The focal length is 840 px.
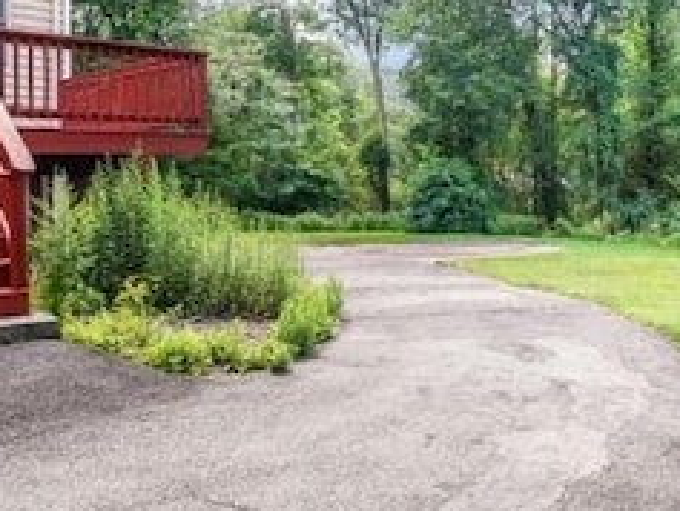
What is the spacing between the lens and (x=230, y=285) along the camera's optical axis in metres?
6.94

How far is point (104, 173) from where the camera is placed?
8385 millimetres

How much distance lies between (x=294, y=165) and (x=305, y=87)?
4.46 metres

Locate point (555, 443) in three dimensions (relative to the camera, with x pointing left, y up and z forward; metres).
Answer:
(-1.02, -0.88, 3.90)

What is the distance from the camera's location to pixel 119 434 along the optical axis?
14.2ft

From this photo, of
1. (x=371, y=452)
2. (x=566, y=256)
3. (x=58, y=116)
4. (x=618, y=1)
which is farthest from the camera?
(x=618, y=1)

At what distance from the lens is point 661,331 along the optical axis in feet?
20.2

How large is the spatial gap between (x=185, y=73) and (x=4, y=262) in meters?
3.66

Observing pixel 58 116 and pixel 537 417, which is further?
pixel 58 116

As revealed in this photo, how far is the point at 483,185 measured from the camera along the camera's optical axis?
18572 millimetres

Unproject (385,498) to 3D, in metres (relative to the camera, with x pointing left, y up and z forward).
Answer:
(-0.21, -0.94, 3.42)

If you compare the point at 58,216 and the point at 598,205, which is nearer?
the point at 58,216

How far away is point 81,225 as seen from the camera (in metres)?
7.06

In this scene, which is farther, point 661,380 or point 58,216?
point 58,216

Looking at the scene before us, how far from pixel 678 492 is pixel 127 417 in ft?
8.78

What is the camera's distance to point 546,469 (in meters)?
3.60

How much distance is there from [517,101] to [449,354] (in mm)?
14500

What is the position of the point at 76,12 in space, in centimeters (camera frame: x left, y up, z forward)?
(543, 531, 1957)

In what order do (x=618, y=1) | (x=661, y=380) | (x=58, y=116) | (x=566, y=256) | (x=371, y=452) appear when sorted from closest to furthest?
(x=371, y=452)
(x=661, y=380)
(x=58, y=116)
(x=566, y=256)
(x=618, y=1)

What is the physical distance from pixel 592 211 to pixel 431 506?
1672 centimetres

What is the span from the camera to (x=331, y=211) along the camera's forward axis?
21.8 metres

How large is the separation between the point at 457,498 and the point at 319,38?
2305cm

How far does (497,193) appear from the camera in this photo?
20.2 meters
